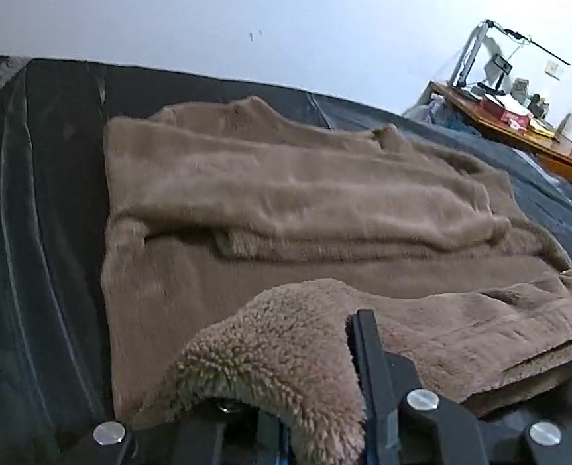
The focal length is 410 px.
**The brown fleece garment @ (305, 216) nearer to the lens than the surface at (73, 389)? (Y/N)**
N.

**What distance is the surface at (123, 98) from the camera at?**
Estimated at 48.2 cm.

**How far from the surface at (303, 452) is the brown fleece garment @ (305, 216)?**
Roughly 25.7 cm.

**Find the distance between the surface at (268, 223) and the surface at (73, 389).**
About 17.8 cm, straight-line.

